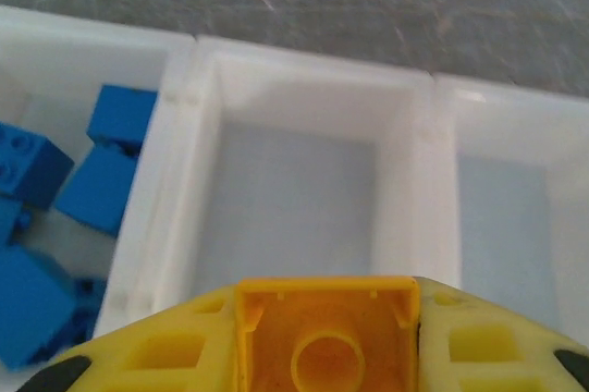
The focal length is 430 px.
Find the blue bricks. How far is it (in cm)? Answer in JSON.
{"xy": [19, 168], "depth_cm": 20.9}
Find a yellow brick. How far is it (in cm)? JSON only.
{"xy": [327, 323], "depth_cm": 8.8}
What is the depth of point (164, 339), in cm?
7.2
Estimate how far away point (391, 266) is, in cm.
22.0
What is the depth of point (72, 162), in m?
0.248
